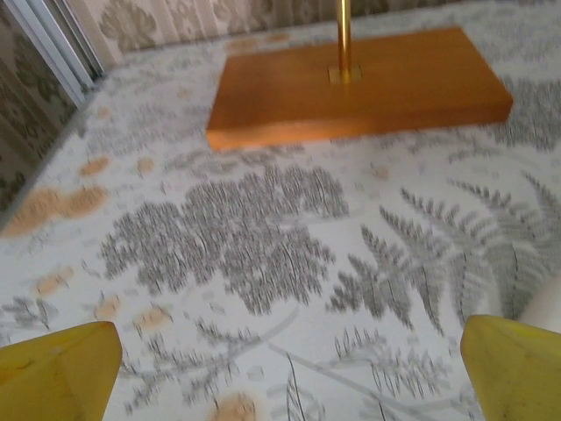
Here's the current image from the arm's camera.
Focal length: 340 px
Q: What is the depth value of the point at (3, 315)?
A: 19.4 centimeters.
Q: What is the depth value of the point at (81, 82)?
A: 42.3 centimeters.
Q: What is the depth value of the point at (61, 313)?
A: 18.9 centimeters.
